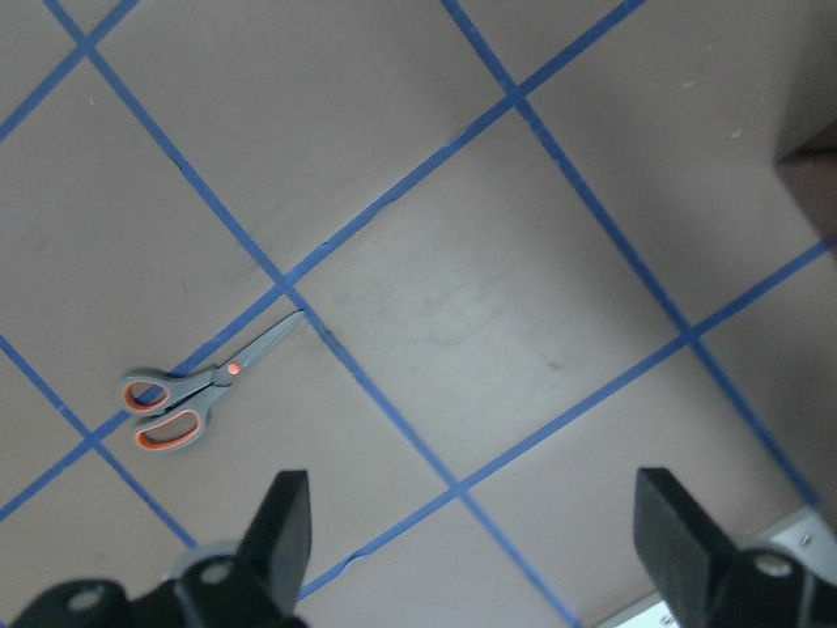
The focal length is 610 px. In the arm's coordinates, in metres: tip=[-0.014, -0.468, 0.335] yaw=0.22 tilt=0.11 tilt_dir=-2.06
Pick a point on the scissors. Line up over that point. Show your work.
Scissors: pixel (173, 406)
Where the gripper would land: (468, 306)
Gap right in the image: about -0.257 m
Gap up in the image: about -0.088 m
Image right, in the arm's axes = (cos(yaw), sin(yaw)) = (cos(0.22), sin(0.22)) = (0.976, 0.218)
Image up, in the arm's axes = (-sin(yaw), cos(yaw)) = (-0.218, 0.976)
Move = gap right * image right + gap up * image up = -0.257 * (0.976, 0.218) + (-0.088) * (-0.218, 0.976) = (-0.232, -0.142) m
Goal = tip + move = (-0.014, -0.468) + (-0.232, -0.142) = (-0.246, -0.610) m
Distance to move = sqrt((-0.232)^2 + (-0.142)^2) = 0.272 m
Lined up before moving (within 0.02 m)? 0.272 >= 0.02, so no
